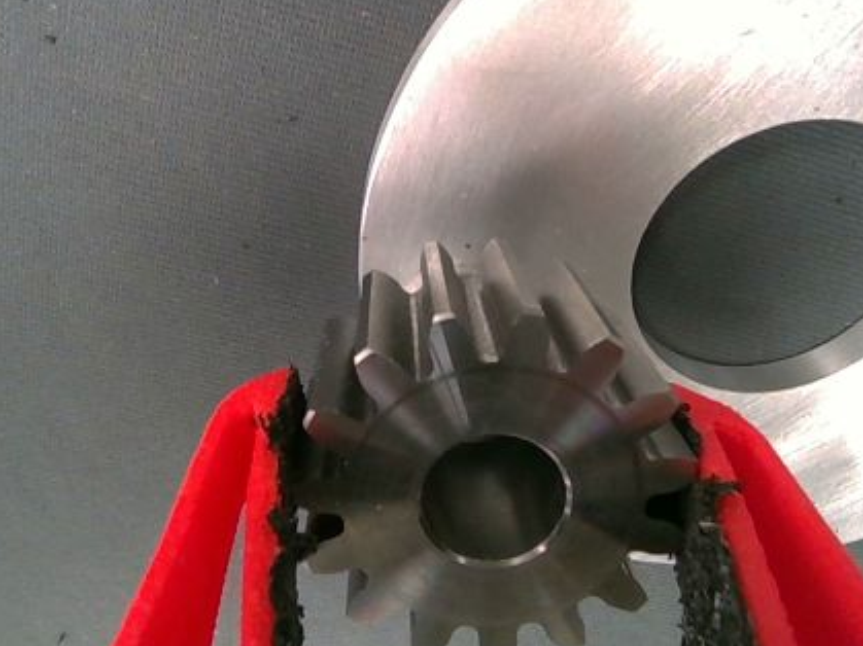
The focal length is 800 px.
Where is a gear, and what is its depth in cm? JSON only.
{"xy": [501, 449], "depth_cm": 8.5}
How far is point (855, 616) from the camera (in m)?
0.064
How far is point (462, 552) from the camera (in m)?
0.083
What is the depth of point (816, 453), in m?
0.144
